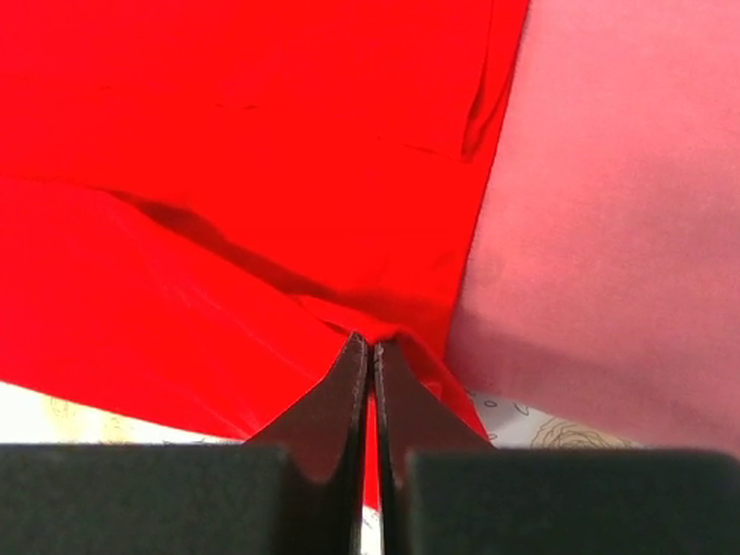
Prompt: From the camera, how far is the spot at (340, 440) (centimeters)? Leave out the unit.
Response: 8.1

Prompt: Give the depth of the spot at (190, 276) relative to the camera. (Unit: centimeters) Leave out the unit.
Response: 24.4

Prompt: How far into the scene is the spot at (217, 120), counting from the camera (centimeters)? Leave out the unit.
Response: 25.1

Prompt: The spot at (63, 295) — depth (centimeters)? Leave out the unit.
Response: 30.0

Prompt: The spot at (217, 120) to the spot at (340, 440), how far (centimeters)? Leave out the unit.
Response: 20.2

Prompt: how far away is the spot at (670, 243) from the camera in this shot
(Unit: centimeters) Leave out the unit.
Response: 16.4

